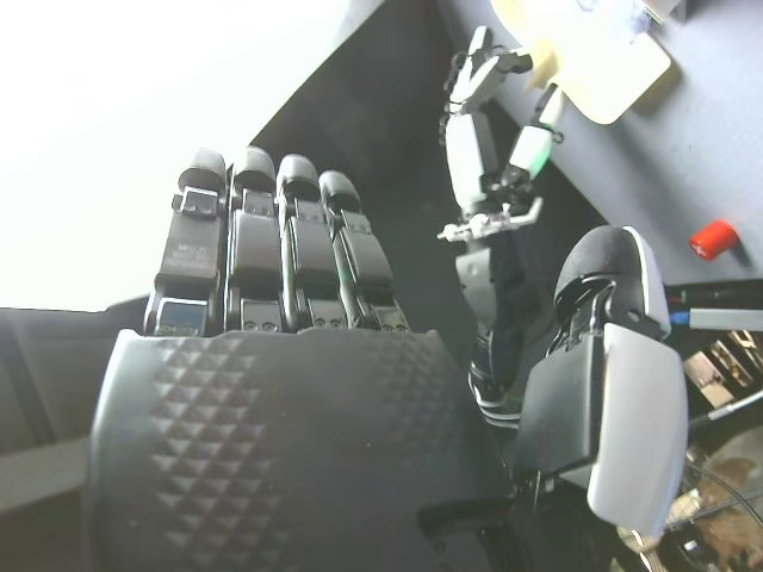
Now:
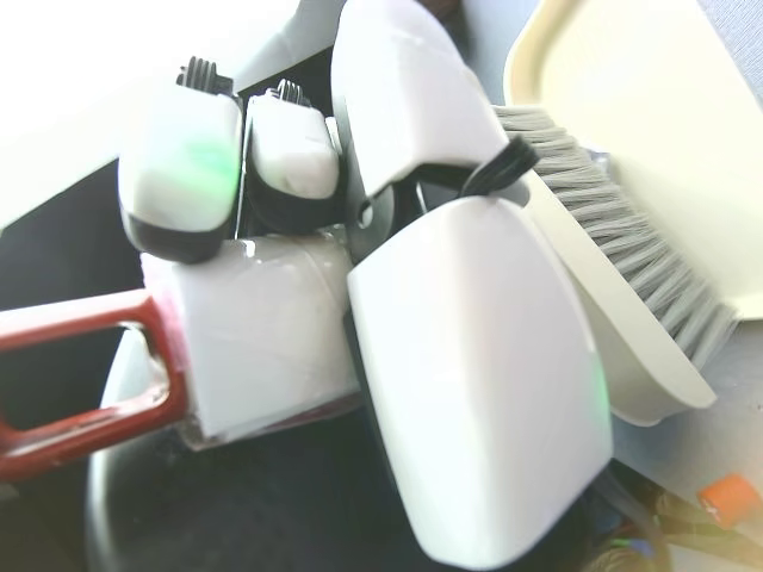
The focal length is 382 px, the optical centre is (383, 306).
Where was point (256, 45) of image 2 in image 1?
[333, 16]
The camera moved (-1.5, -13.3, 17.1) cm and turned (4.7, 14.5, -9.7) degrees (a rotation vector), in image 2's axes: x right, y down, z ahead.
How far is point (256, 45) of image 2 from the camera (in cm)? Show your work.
Match in image 1: (333, 16)
Lens distortion: too large to triangulate
Estimated depth ≈ 35.3 cm
